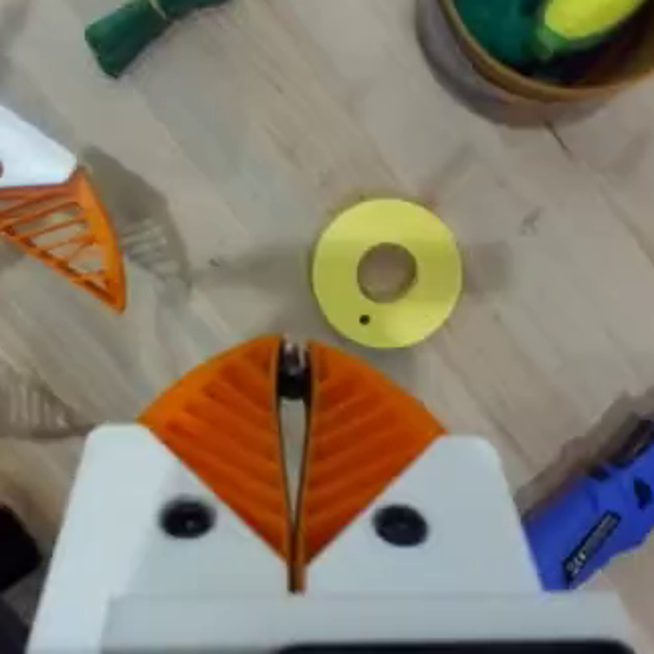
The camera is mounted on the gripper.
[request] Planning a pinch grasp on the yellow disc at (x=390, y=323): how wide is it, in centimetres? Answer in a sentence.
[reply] Side to side, the width of the yellow disc at (x=390, y=323) is about 8.7 cm.
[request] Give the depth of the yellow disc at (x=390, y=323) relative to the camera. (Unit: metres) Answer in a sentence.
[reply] Along the camera's viewing axis, the yellow disc at (x=390, y=323) is 0.438 m out.
